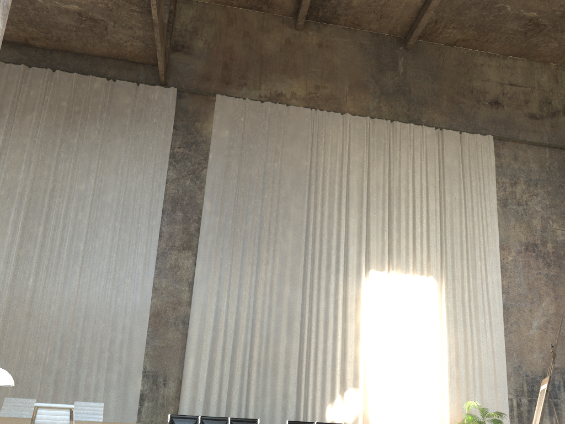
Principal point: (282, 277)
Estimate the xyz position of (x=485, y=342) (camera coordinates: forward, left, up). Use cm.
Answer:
(1198, -501, -160)

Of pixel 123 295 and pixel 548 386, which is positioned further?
pixel 123 295

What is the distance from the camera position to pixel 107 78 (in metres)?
12.0

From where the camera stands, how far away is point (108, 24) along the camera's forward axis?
11158 millimetres

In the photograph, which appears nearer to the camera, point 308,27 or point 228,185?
point 228,185

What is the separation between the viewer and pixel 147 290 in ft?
35.8

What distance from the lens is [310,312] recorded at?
1140cm

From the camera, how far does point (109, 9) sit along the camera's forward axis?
10726 millimetres

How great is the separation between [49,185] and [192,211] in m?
3.26

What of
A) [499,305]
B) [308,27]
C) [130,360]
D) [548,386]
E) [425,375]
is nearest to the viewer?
[548,386]

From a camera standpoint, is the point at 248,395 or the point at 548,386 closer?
the point at 548,386

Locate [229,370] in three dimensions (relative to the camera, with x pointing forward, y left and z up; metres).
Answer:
(10.83, 1.19, -2.07)

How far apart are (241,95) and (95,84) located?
360cm

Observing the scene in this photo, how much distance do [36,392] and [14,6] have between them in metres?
8.50

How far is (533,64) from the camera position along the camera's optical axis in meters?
14.6

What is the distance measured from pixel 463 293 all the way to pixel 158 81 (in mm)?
9418

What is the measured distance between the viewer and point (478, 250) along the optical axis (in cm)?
1257

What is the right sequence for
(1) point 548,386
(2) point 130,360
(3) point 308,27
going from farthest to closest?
(3) point 308,27, (2) point 130,360, (1) point 548,386

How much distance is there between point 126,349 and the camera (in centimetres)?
1054

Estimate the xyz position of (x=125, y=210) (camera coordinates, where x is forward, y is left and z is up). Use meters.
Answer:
(11.29, 3.65, 1.56)

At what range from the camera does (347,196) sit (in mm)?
12354

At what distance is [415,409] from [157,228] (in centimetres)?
736

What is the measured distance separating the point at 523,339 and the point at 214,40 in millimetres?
11225
